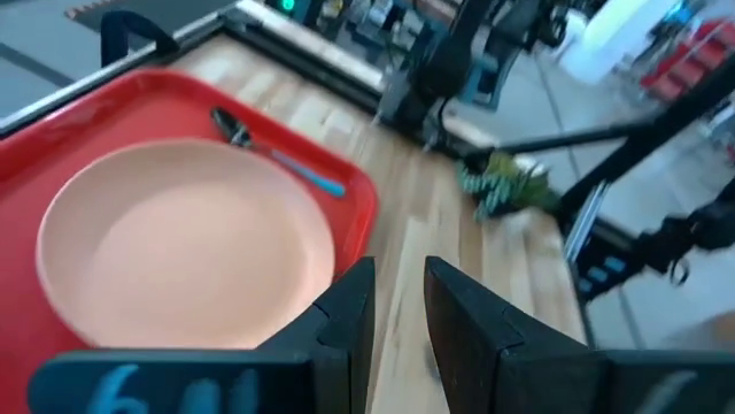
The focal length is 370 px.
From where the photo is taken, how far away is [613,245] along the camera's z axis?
0.784 meters

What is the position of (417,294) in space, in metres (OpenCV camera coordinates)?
(0.060, 0.108, 0.475)

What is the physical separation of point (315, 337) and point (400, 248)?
457mm

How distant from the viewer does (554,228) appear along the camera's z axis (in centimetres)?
74.2

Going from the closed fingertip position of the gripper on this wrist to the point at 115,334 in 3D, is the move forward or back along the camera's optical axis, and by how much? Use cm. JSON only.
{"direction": "forward", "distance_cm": 17.7}

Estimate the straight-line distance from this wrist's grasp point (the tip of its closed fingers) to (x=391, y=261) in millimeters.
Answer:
385

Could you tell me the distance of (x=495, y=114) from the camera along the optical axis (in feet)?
9.612

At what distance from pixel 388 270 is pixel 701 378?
44.7cm

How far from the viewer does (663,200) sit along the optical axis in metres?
3.123

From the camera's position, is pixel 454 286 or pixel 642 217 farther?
pixel 642 217

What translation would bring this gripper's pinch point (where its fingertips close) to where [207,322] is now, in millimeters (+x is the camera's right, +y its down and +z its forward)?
(-157, 82, 225)

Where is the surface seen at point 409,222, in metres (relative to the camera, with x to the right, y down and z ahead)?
(0.058, 0.018, 0.557)

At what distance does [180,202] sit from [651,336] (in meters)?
2.566

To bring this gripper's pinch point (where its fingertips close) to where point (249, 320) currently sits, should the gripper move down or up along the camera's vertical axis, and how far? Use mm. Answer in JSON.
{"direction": "down", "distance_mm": 85}

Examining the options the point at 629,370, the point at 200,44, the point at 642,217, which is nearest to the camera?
the point at 629,370

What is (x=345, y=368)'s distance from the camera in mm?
49

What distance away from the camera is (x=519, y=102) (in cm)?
337.5

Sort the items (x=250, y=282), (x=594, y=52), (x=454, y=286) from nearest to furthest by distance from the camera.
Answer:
(x=454, y=286) → (x=250, y=282) → (x=594, y=52)

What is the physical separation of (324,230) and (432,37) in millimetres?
410

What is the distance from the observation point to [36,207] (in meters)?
0.335

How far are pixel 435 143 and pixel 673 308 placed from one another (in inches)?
102.06

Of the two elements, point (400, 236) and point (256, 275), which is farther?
point (400, 236)

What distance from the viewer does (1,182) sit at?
1.097 feet

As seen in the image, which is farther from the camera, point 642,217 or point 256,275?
point 642,217

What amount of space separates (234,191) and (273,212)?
0.052 m

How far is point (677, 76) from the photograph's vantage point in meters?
4.825

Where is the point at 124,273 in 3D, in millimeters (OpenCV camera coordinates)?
(-219, 56, 328)
